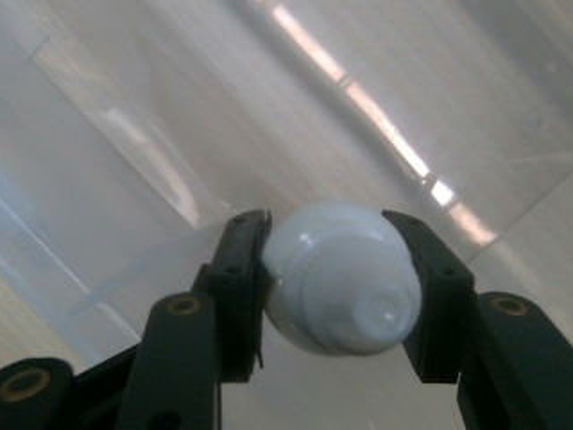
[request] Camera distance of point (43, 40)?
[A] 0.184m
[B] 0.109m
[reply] [A]
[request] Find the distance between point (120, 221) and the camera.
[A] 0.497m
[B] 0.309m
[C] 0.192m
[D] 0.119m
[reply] [C]
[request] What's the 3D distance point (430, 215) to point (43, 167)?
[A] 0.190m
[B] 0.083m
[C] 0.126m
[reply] [A]
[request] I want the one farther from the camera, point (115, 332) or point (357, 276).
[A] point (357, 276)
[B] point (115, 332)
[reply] [B]
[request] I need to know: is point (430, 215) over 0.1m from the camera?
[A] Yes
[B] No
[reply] [A]
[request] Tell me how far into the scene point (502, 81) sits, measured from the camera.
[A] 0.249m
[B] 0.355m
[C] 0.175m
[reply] [C]
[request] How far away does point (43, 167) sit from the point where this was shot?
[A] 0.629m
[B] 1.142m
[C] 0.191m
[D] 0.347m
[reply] [C]
